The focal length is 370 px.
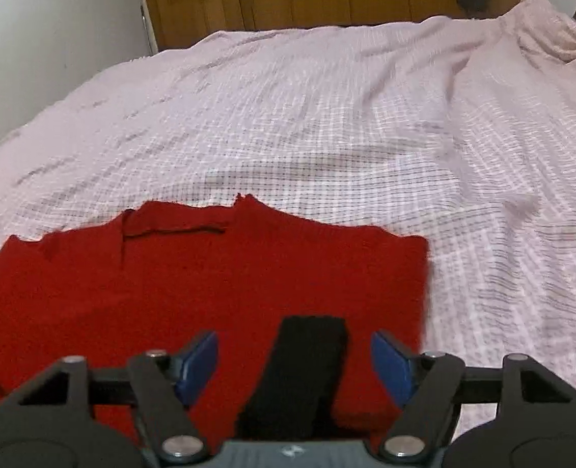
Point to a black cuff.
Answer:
[299,375]

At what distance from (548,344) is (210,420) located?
0.213 meters

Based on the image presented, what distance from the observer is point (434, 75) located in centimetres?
59.9

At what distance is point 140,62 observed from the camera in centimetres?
130.0

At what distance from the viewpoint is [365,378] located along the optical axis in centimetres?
19.2

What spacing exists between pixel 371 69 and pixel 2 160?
86.7cm

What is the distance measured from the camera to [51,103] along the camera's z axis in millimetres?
2160

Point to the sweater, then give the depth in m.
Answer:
(197, 288), 0.286 m

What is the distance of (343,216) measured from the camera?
13.36 inches

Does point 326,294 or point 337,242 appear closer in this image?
point 326,294

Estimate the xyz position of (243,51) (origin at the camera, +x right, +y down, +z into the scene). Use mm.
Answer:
(-135, -544, 1039)

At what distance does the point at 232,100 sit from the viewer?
2.181ft

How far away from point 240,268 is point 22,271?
0.234m

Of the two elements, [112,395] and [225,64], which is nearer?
[112,395]

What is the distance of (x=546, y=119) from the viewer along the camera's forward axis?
0.417 meters

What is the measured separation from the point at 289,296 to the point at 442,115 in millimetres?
341

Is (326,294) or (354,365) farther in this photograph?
(326,294)

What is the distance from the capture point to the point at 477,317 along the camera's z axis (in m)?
0.221

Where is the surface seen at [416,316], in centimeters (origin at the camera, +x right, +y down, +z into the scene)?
(8.0, 5.1, 22.5)
